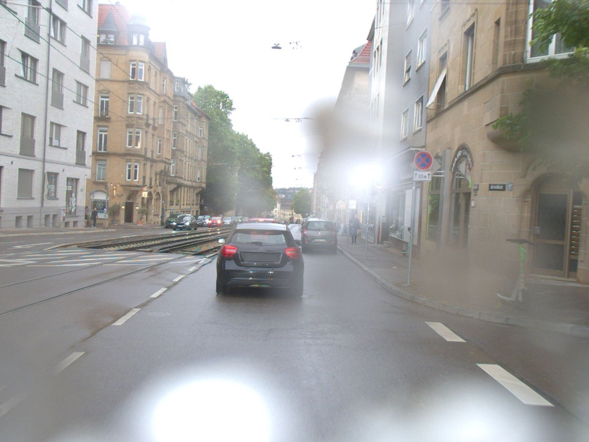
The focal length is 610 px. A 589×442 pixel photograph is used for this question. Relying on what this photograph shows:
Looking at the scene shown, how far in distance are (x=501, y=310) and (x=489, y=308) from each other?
1.23ft

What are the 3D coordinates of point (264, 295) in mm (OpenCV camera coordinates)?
(-579, 1359, 11638)

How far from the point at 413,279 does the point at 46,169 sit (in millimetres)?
33694

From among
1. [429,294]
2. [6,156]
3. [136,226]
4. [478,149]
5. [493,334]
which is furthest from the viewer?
[136,226]

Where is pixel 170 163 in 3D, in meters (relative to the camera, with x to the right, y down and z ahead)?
(-15.71, -6.92, 77.32)

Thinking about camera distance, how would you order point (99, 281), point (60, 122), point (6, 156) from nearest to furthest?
1. point (99, 281)
2. point (6, 156)
3. point (60, 122)

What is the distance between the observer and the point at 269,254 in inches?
457

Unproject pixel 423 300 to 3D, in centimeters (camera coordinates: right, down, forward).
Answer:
(249, 146, 1181)

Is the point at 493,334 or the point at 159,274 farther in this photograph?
the point at 159,274

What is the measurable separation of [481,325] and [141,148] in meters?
60.4

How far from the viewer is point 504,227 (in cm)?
1648

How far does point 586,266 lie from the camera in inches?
587

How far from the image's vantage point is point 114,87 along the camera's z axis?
65729 mm

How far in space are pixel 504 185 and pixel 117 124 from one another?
55.9 m

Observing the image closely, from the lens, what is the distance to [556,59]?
9458mm

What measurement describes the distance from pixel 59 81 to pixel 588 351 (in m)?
44.0

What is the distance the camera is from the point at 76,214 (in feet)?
160

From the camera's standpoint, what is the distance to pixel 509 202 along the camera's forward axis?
53.8 ft

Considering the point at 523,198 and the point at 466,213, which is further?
the point at 466,213

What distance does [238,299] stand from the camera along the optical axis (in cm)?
1157

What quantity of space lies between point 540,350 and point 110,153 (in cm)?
6324

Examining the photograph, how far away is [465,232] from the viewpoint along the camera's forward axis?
19171 millimetres
